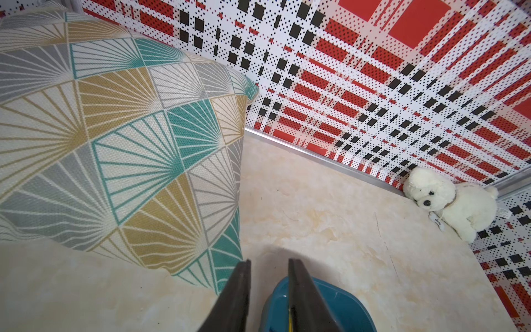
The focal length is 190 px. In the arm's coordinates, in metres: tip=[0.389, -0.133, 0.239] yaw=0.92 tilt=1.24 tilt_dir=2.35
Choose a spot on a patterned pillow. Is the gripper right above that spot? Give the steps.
Patterned pillow: pixel (122, 114)
Spot straight below the gripper: (204, 318)
Error right in the image ≈ -0.134 m
Error up in the image ≈ 0.134 m
Image right, in the arm's axes = (cos(yaw), sin(yaw)) = (cos(0.92), sin(0.92)) = (0.606, 0.796)
Image up, in the arm's axes = (-sin(yaw), cos(yaw)) = (-0.796, 0.606)
Move = error right × image right + error up × image up = -0.134 × (0.606, 0.796) + 0.134 × (-0.796, 0.606) = (-0.188, -0.025) m
New position = tip + move = (0.389, -0.133) + (-0.188, -0.025) = (0.201, -0.158) m
Length of the move = √((-0.188)² + (-0.025)²) = 0.190 m
Lined up (within 0.02 m)? 0.190 ≥ 0.02, so no
